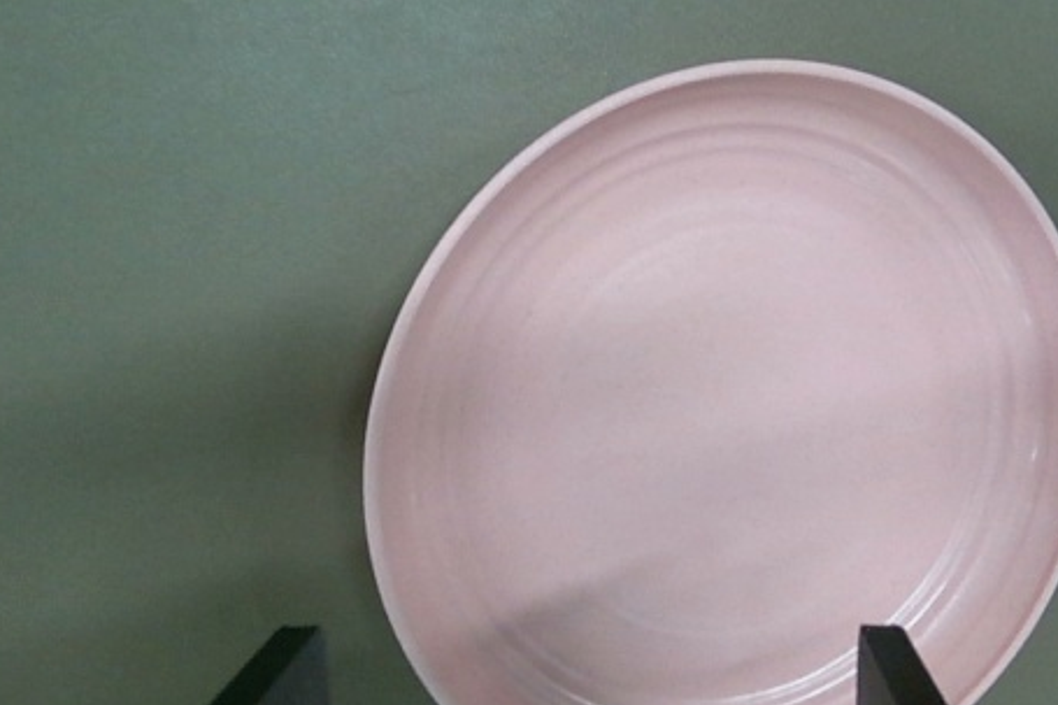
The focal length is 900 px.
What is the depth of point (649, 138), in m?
0.224
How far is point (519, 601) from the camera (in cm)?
23.5
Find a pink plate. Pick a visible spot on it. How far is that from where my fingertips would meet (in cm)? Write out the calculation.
Where the fingertips would meet: pixel (594, 646), depth ~ 16.4 cm
Pink plate: pixel (733, 436), depth ~ 24.7 cm
Forward = object depth - fingertip depth = 24.7 - 16.4 = 8.3 cm
Right of the fingertips ~ 3.3 cm
Down from the fingertips ~ -2.6 cm
Straight-line distance = sqrt(forward**2 + right**2 + down**2) = sqrt(8.3**2 + 3.3**2 + (-2.6)**2) = 9.3 cm
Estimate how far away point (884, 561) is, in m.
0.265
